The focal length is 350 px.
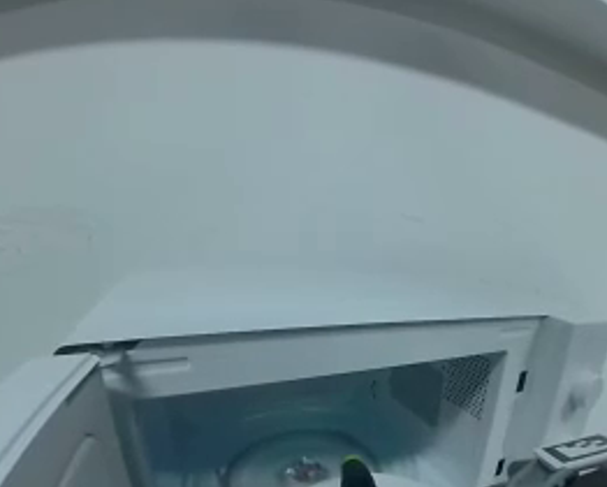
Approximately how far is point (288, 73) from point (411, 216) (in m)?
0.296

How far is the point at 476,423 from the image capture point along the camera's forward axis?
0.276 m

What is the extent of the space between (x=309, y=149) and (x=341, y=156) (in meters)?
0.050

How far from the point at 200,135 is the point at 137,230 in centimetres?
16.7

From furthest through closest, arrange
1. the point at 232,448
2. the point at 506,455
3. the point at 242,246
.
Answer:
the point at 242,246 > the point at 232,448 > the point at 506,455

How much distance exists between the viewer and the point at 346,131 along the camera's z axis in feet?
1.861

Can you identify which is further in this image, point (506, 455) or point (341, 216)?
point (341, 216)

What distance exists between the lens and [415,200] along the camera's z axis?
0.569 meters

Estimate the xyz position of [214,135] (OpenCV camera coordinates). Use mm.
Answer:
(-136, -163, 564)

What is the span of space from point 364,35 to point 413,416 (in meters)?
0.584

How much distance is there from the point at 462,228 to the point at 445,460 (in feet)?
1.293

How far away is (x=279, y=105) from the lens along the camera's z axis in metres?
0.566

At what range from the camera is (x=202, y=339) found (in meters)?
0.180

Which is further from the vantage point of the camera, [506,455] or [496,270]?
[496,270]

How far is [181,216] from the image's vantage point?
1.848ft

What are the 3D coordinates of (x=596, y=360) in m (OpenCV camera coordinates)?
(0.285, 0.100, 0.251)

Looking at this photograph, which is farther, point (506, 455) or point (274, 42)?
point (274, 42)

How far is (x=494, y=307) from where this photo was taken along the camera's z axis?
27.2 centimetres

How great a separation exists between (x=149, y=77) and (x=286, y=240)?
334mm

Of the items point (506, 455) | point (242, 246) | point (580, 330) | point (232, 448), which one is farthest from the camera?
point (242, 246)

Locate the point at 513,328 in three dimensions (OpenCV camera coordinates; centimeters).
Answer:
(17.3, 6.4, 25.1)

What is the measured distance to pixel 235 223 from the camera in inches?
22.21

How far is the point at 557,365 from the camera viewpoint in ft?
0.791
